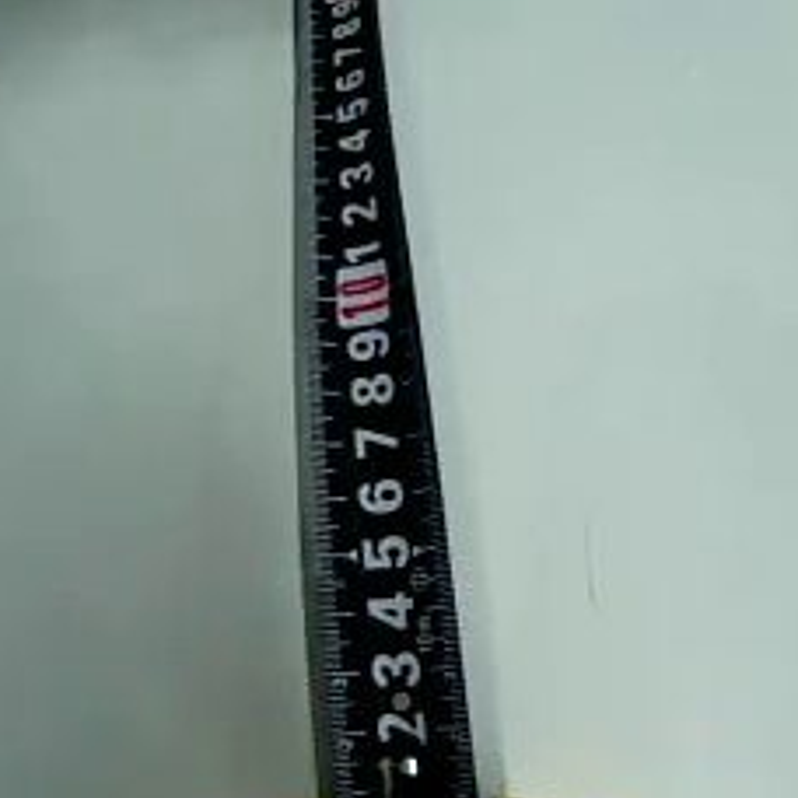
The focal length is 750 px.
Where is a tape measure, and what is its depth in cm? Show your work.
Location: (379, 572)
Opposite edges: (301, 396), (426, 385)
Apparent span = √((426 - 301)² + (396 - 385)²) = 125 px
Physical span ≈ 2.3 cm
Depth = focal length × physical span / apparent span = 750 × 2.3 / 125 = 13.8 cm
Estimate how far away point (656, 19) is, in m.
0.173
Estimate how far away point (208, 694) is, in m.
0.132
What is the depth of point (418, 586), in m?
0.126
